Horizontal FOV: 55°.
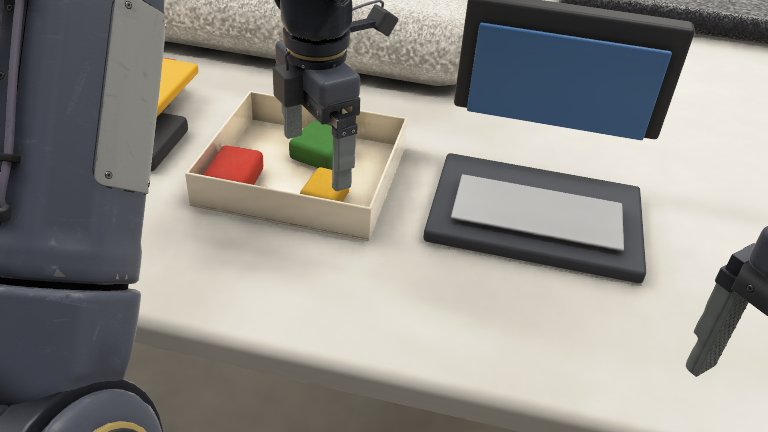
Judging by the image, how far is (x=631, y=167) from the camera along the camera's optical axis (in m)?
1.119

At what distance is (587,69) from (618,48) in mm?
46

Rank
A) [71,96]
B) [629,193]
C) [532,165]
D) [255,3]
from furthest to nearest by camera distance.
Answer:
[255,3]
[532,165]
[629,193]
[71,96]

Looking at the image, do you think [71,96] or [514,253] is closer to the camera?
[71,96]

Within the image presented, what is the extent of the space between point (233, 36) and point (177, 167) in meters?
0.325

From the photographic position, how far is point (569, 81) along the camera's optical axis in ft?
3.142

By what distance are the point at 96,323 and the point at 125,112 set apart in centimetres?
11.1

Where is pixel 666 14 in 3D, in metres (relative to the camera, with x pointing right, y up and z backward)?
(0.575, 0.410, -1.496)

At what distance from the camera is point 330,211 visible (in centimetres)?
93.0

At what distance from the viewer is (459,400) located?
0.776 meters

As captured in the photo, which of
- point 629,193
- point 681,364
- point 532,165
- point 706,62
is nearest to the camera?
point 681,364

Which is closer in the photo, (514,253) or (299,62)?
(299,62)

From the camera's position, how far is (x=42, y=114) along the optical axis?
1.212 ft

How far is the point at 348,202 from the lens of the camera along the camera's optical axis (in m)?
1.001

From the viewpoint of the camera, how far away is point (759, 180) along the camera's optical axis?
43.77 inches

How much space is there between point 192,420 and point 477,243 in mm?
981

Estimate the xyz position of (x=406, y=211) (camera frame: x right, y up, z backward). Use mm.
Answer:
(31, 6, -1001)

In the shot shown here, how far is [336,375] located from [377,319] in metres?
0.084

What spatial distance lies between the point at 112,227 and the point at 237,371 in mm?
1420

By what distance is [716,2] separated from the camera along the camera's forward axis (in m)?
1.530

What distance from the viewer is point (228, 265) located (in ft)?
2.944

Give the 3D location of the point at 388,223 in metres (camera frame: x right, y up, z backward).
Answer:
(0.006, -0.010, -0.979)

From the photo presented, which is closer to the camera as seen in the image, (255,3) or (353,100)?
(353,100)
